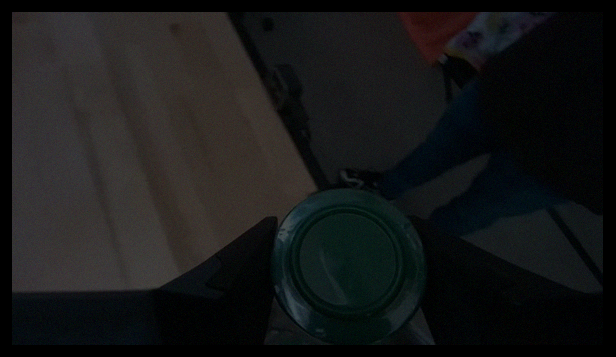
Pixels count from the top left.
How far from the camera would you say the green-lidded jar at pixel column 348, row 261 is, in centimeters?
8.1
